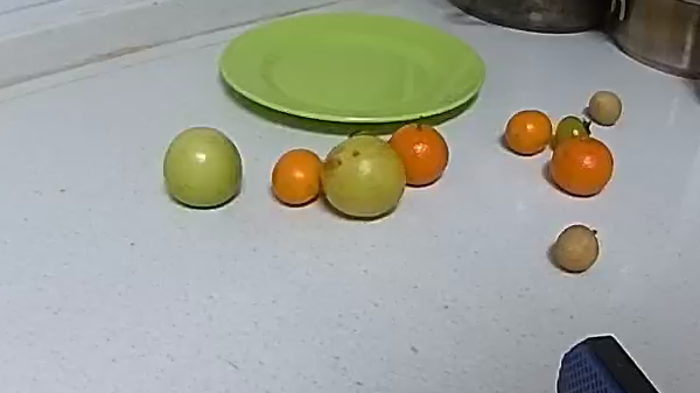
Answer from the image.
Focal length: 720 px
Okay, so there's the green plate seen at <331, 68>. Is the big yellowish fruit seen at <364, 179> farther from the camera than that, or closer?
Closer
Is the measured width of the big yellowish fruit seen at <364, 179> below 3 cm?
No
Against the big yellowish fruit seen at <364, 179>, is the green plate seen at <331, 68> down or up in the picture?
Up
